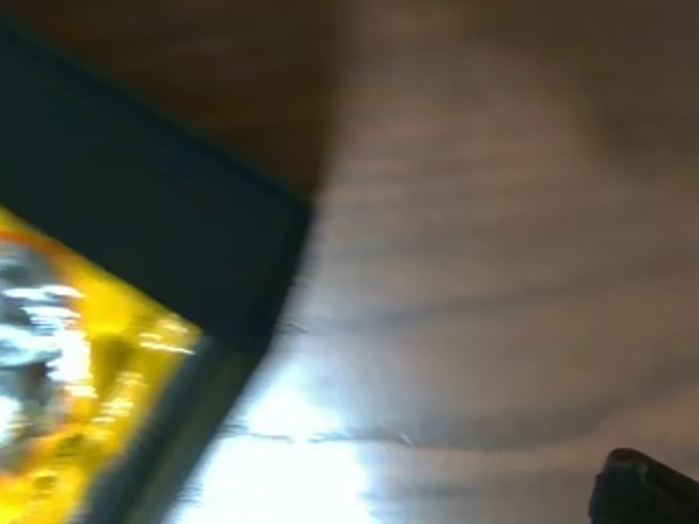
depth reading for pixel (x=211, y=19)	0.143m
far object pixel (x=580, y=77) vs pixel (x=452, y=514)	Pixel (x=452, y=514)
sensor-to-pixel (x=219, y=3) distance	0.142m
